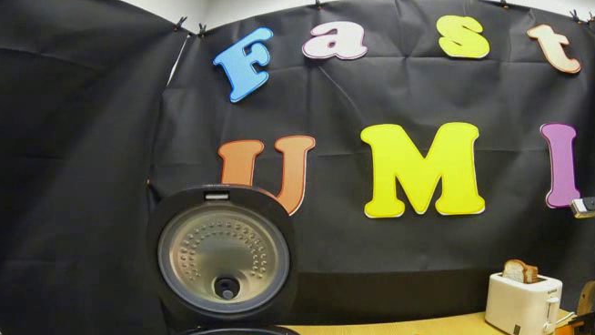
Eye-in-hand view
Depth estimate for the spot at [261, 64], please. -> about 990 mm
Which has the larger depth value, the spot at [463, 64] or the toaster at [522, 305]? -> the spot at [463, 64]
Need to know the nearer one: the spot at [358, 109] or the spot at [475, 255]. -> the spot at [475, 255]
What depth does the camera see the spot at [360, 213] at? -> about 734 mm
